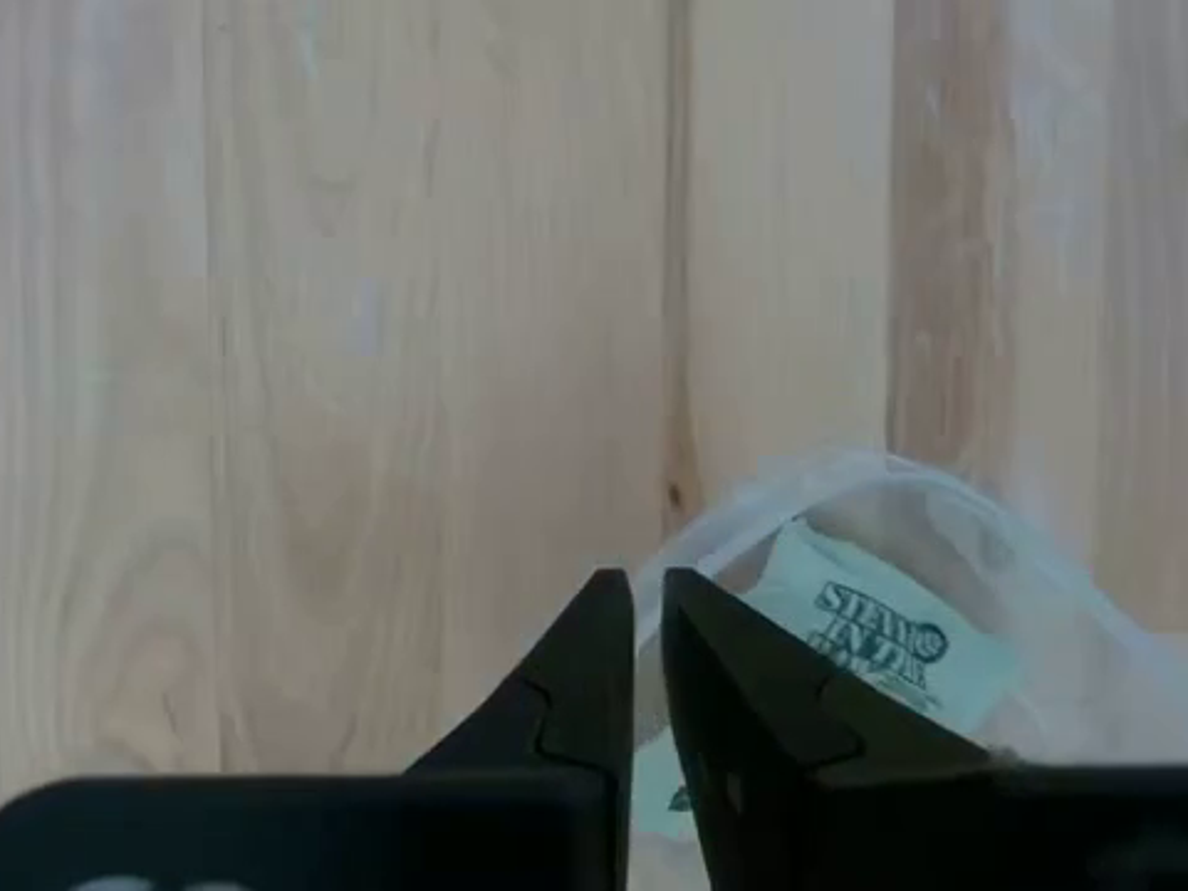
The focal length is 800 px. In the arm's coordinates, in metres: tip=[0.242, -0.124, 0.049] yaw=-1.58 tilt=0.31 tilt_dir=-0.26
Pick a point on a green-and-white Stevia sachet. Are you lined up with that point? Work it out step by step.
Green-and-white Stevia sachet: at (882, 649)
Going straight down, the gripper lands at: (593, 532)
Gap right in the image ≈ 0.056 m
Gap up in the image ≈ -0.022 m
Image right, in the arm's axes = (cos(yaw), sin(yaw)) = (cos(-1.58), sin(-1.58)) = (-0.009, -1.000)
Image up, in the arm's axes = (-sin(yaw), cos(yaw)) = (1.000, -0.009)
Move = gap right · image right + gap up · image up = 0.056 · (-0.009, -1.000) + (-0.022) · (1.000, -0.009) = (-0.023, -0.056) m
Goal = tip + move = (0.242, -0.124) + (-0.023, -0.056) = (0.219, -0.180) m
Length of the move = √((-0.023)² + (-0.056)²) = 0.061 m
Lined up (within 0.02 m)? 0.061 ≥ 0.02, so no
